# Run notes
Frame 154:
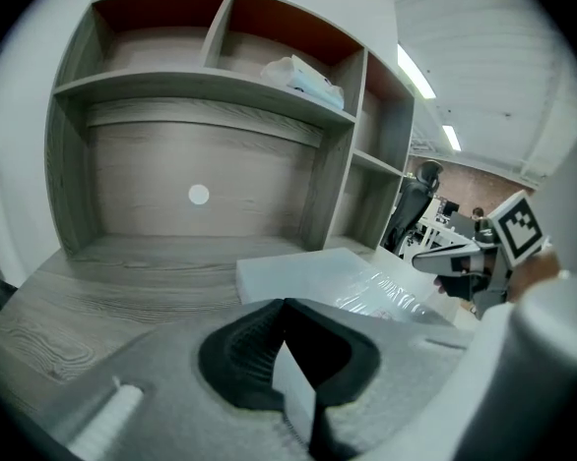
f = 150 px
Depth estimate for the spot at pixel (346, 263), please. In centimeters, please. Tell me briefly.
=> 26.4 cm from the camera.
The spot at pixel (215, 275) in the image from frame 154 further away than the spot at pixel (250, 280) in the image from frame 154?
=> Yes
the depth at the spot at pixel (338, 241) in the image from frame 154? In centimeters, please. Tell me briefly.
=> Looks like 50.7 cm.
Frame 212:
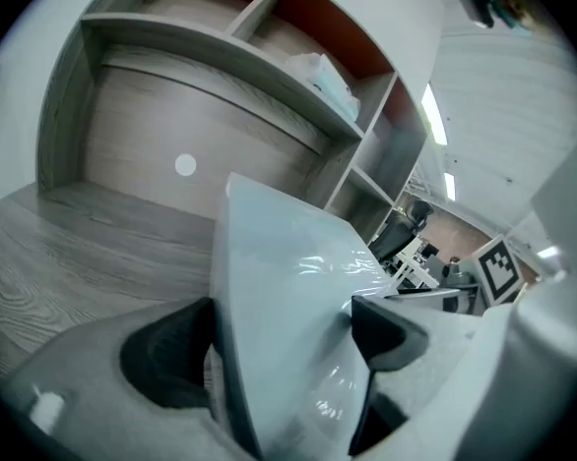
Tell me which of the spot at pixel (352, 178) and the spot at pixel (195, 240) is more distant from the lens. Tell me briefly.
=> The spot at pixel (352, 178) is further.
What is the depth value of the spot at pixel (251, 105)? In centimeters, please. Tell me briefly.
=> About 25.7 cm.
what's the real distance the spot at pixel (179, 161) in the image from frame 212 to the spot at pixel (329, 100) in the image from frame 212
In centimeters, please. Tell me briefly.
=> It comes to 32.8 cm.
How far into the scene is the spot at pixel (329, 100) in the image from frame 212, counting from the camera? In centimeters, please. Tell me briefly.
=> About 20.3 cm from the camera.
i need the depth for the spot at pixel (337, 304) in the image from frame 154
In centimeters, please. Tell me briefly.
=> Depth: 16.9 cm.
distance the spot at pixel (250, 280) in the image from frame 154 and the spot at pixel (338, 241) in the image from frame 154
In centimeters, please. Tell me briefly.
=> Best guess: 39.6 cm.
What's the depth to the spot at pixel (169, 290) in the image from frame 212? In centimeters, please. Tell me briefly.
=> Estimated at 15.7 cm.
